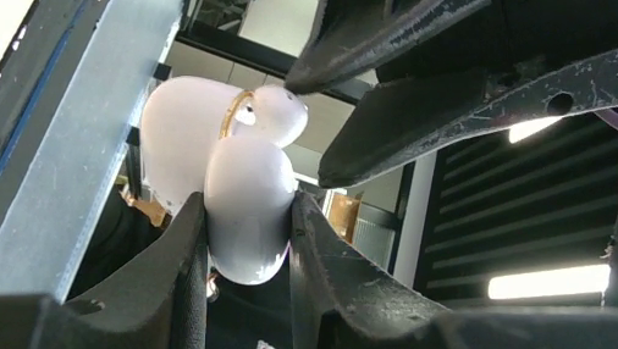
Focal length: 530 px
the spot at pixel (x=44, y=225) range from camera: 1.7 feet.
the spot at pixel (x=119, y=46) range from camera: 1.8 feet.
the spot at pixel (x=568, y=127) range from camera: 11.4 feet.
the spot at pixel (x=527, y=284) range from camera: 11.0 feet.
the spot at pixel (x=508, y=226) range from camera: 12.3 feet.
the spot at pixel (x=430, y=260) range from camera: 14.7 feet.
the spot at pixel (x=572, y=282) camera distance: 10.0 feet.
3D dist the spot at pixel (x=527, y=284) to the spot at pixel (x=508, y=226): 1.7 feet.
